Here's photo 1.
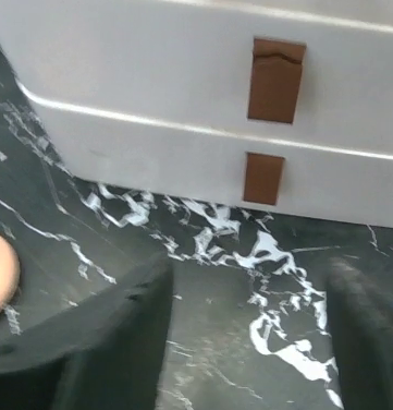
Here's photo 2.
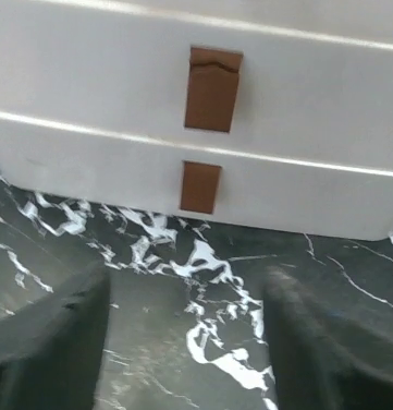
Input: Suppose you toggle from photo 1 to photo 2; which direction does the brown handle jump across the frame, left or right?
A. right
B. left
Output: B
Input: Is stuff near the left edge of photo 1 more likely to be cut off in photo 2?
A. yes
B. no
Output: A
